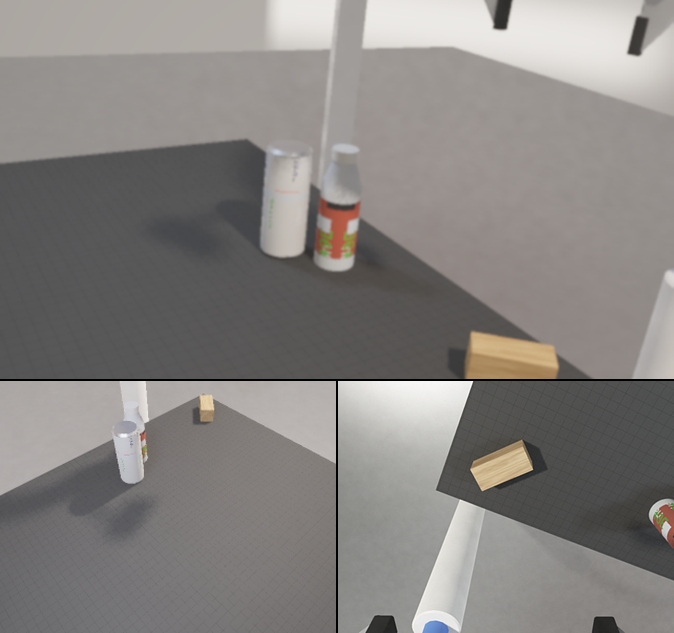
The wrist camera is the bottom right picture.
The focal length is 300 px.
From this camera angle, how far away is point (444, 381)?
112.7 cm

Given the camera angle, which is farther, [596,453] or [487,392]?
[596,453]

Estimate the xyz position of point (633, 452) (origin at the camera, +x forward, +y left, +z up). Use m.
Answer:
(0.426, -0.181, 0.077)

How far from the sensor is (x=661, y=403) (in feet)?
1.295

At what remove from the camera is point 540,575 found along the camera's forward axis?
152.1cm

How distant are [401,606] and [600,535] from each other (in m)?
1.436

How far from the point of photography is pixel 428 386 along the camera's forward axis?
113.8cm

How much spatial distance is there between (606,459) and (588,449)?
0.030 metres

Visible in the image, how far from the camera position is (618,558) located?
0.508m

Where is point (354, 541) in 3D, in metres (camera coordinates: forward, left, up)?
(1.461, 0.721, -0.164)

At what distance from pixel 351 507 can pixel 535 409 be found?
1.225 meters

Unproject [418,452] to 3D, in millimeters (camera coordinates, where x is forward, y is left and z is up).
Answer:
(1252, 357, 224)

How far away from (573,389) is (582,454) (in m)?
0.089

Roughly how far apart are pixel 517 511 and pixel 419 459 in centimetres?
90.0

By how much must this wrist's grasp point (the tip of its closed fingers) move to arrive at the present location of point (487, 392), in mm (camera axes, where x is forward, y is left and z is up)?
(253, 19, 205)

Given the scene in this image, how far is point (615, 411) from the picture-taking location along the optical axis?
40.1cm

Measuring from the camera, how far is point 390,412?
3.888ft

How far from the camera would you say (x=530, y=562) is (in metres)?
1.486

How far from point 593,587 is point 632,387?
132.2 centimetres

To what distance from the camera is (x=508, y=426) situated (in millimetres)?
415

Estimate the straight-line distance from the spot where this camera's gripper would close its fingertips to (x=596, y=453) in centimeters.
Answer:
34.1
